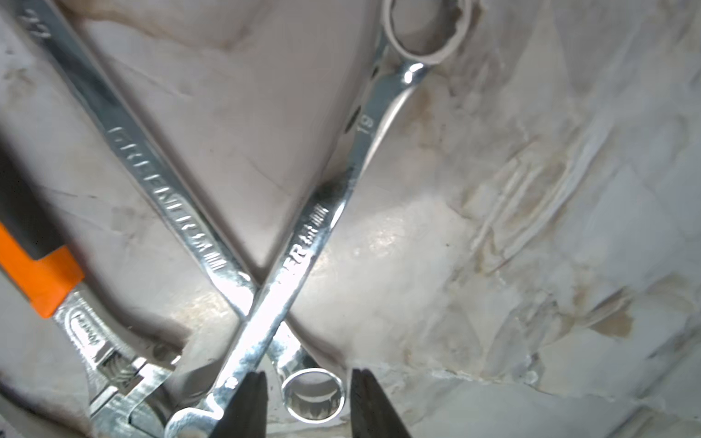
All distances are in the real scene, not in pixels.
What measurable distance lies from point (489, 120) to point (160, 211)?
0.136 meters

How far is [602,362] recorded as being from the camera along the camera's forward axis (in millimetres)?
184

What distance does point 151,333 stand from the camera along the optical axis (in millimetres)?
142

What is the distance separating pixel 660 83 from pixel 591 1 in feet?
0.139

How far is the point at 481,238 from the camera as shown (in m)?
0.146

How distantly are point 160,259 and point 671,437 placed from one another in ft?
0.990

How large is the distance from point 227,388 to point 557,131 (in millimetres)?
183

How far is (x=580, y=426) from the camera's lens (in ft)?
0.659

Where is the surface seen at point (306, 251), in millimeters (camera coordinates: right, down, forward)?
(-20, 13, 132)

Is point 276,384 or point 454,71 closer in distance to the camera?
point 454,71

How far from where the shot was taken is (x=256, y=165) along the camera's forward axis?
0.120 metres

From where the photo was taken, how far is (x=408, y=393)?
0.176 metres

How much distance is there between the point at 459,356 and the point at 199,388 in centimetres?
13.7

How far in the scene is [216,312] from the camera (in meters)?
0.142

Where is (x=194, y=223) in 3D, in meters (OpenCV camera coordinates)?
(-0.066, 0.002, 0.123)

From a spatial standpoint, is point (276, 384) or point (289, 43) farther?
point (276, 384)

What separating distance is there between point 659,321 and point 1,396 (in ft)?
1.104

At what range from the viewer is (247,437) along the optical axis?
0.231ft

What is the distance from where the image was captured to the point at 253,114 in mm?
112

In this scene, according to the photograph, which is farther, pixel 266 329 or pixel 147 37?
pixel 266 329

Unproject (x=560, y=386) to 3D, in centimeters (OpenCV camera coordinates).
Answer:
(11.2, 8.4, 18.7)
